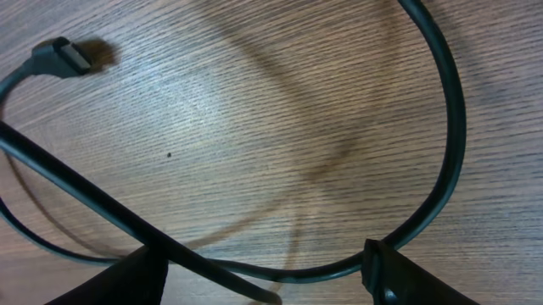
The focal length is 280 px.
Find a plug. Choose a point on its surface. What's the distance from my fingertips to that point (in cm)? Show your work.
Where the fingertips would meet: pixel (268, 252), depth ≈ 9.5 cm
Plug: pixel (59, 59), depth ≈ 15.2 cm
Forward = object depth − fingertip depth = 15.2 − 9.5 = 5.7 cm
Right of the fingertips ≈ -11.6 cm
Down from the fingertips ≈ -8.6 cm
Straight-line distance = √(forward² + right² + down²) = √(5.7² + (-11.6)² + (-8.6)²) = 15.5 cm
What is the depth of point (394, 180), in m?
0.139
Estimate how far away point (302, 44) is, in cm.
13.1
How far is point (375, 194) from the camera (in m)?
0.144
